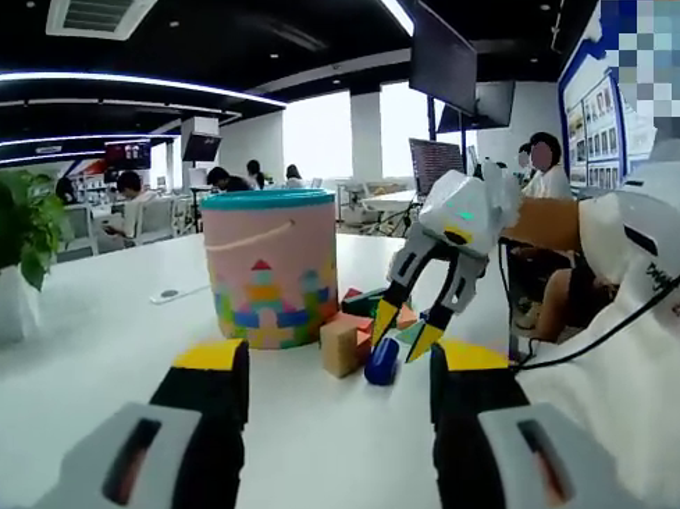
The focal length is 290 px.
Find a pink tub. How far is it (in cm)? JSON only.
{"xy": [271, 266], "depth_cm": 34.4}
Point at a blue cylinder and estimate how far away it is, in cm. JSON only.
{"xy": [384, 362], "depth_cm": 28.3}
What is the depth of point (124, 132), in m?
5.518
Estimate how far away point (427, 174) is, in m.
1.083
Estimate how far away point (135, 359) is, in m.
0.296
